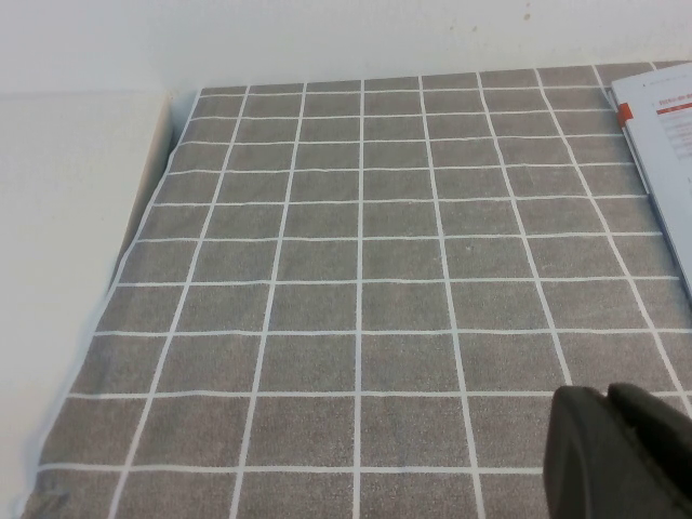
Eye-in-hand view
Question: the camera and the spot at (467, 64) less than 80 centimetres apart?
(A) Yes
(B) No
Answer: A

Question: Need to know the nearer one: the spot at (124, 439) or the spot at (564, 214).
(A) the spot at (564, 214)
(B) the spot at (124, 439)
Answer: B

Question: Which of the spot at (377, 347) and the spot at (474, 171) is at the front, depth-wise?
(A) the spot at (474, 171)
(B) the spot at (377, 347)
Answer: B

